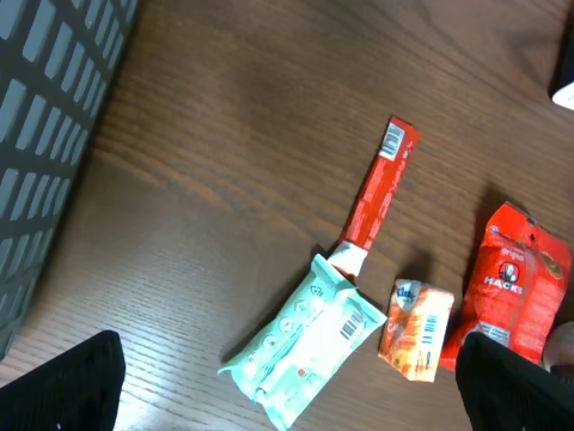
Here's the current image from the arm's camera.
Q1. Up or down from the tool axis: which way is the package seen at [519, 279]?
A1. down

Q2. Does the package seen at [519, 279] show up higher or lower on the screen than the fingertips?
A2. higher

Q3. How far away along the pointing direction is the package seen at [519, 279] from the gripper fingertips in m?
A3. 0.204 metres

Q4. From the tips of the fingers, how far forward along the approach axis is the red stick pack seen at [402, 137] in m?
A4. 0.280 metres

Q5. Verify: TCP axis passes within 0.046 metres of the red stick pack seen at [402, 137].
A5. no

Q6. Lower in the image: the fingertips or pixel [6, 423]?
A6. pixel [6, 423]

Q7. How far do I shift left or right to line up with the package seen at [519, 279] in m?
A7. right: 0.200 metres

